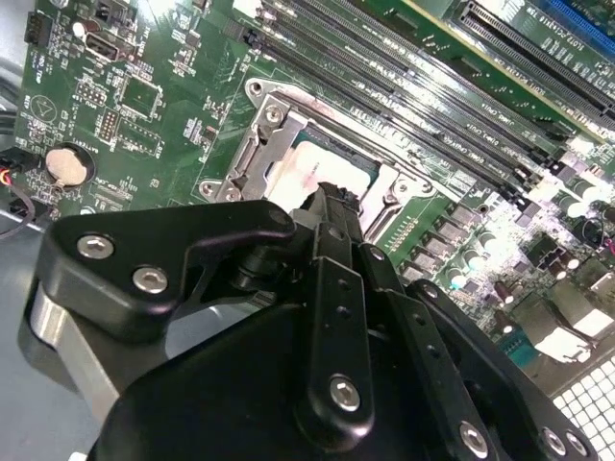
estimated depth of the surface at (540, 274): 20.8 centimeters.
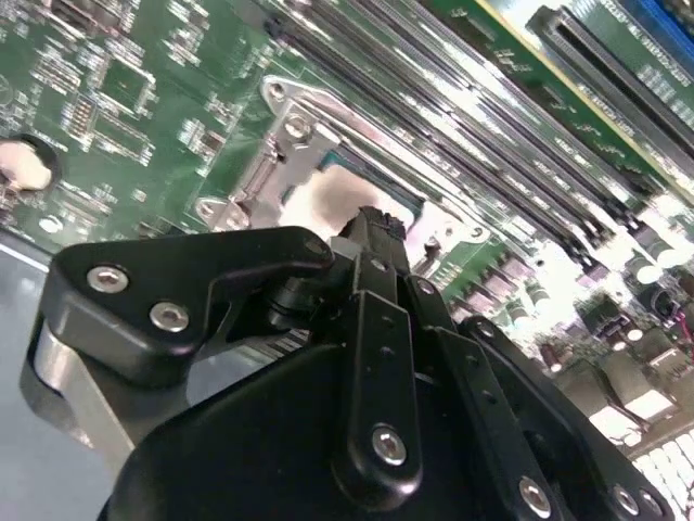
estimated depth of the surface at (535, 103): 14.5 centimeters.
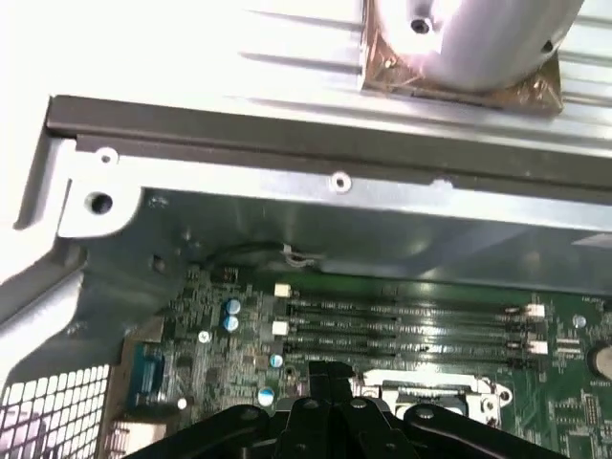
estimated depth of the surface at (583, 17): 32.1 centimeters.
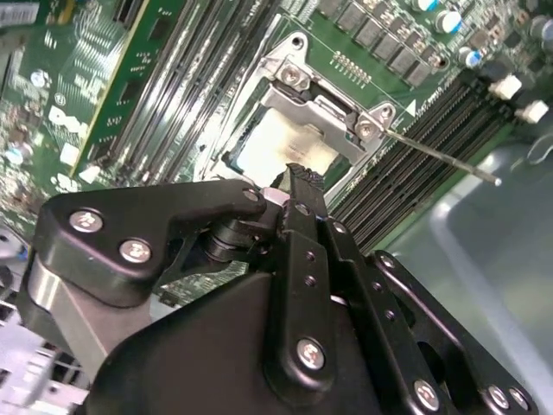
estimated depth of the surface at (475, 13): 14.9 centimeters.
